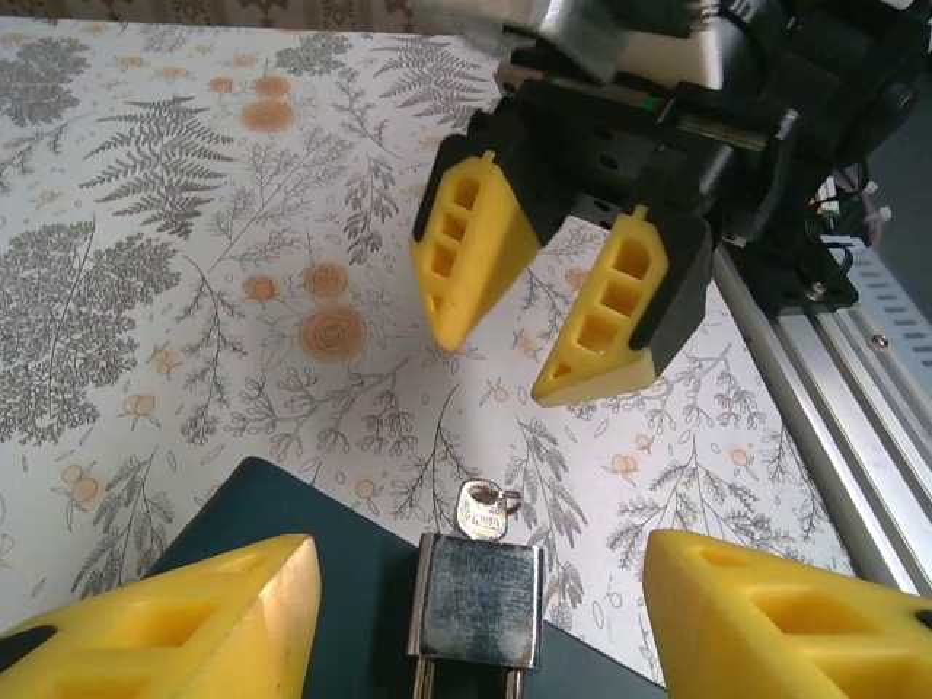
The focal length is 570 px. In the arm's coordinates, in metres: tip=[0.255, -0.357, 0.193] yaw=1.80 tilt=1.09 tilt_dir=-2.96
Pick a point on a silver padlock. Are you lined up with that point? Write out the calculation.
Silver padlock: at (476, 612)
Going straight down, the gripper lands at: (468, 607)
Error right in the image ≈ 0.002 m
Error up in the image ≈ -0.001 m
Image right, in the arm's axes = (cos(yaw), sin(yaw)) = (cos(1.80), sin(1.80)) = (-0.227, 0.974)
Image up, in the arm's axes = (-sin(yaw), cos(yaw)) = (-0.974, -0.227)
Move = error right * image right + error up * image up = 0.002 * (-0.227, 0.974) + (-0.001) * (-0.974, -0.227) = (0.001, 0.002) m
Goal = tip + move = (0.255, -0.357) + (0.001, 0.002) = (0.256, -0.355) m
Distance to move = sqrt(0.001^2 + 0.002^2) = 0.002 m
Lined up (within 0.02 m)? 0.002 < 0.02, so yes
